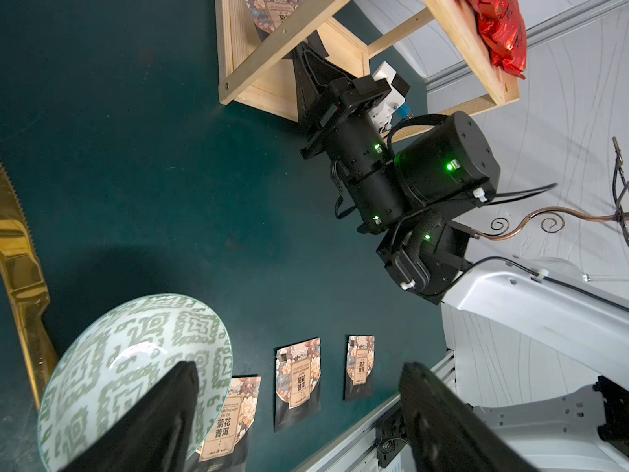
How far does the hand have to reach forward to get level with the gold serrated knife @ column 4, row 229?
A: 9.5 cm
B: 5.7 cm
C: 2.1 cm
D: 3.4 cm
A
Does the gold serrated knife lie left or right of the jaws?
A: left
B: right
A
